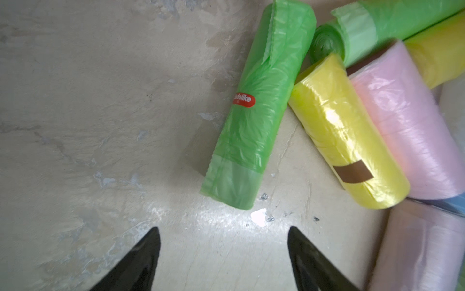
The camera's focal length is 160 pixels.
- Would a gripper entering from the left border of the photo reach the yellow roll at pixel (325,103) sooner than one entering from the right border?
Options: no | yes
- no
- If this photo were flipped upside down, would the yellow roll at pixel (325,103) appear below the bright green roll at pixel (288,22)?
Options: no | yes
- no
